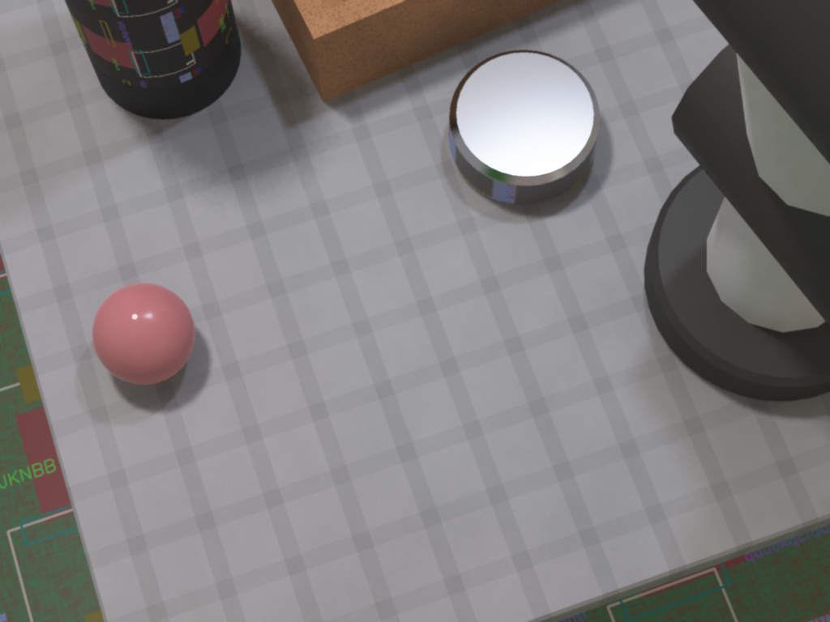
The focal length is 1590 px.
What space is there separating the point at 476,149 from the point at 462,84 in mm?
42

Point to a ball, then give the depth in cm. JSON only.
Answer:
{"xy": [143, 334], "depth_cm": 83.4}

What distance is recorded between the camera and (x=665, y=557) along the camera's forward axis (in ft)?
2.771

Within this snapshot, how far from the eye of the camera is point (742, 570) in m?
1.688

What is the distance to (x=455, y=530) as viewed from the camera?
2.792 ft

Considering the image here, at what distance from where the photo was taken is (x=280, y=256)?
905mm

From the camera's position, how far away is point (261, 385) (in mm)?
880

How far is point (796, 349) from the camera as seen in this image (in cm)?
84.6

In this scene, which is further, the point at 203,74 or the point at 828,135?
the point at 203,74

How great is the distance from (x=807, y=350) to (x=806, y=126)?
0.386 metres

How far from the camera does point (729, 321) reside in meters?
0.851

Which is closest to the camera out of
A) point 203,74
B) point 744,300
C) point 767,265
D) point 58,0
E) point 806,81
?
point 806,81

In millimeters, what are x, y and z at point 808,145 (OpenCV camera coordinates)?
(147, -62, 597)

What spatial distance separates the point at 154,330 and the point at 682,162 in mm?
319

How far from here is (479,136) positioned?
2.920 ft

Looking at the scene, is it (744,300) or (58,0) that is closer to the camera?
(744,300)

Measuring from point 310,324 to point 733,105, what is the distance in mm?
289

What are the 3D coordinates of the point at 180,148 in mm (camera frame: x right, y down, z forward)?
(-137, -95, 929)
